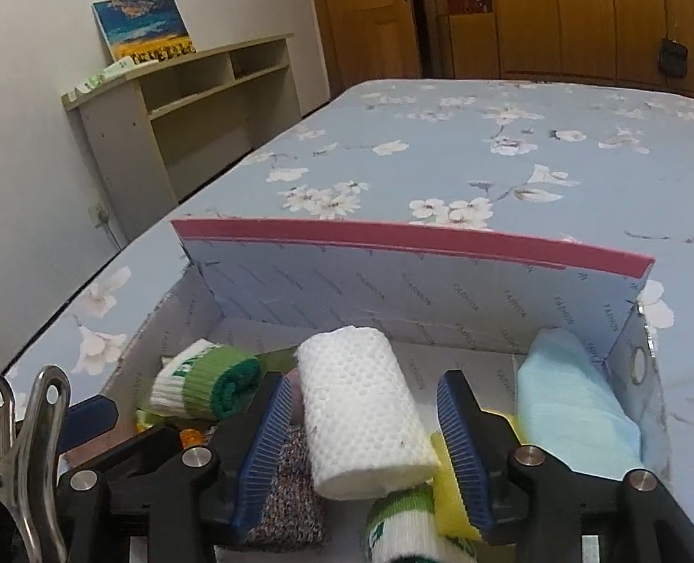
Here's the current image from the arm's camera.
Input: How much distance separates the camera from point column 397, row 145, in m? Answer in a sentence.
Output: The distance between the lens and point column 397, row 145 is 0.59 m.
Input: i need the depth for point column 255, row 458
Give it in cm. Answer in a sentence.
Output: The depth of point column 255, row 458 is 8 cm.
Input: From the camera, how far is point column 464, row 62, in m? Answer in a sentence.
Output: The distance between the lens and point column 464, row 62 is 2.40 m.
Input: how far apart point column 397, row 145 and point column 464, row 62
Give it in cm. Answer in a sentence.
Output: The distance from point column 397, row 145 to point column 464, row 62 is 237 cm.
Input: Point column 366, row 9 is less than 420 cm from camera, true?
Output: Yep
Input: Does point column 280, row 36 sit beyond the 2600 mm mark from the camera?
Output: Nope
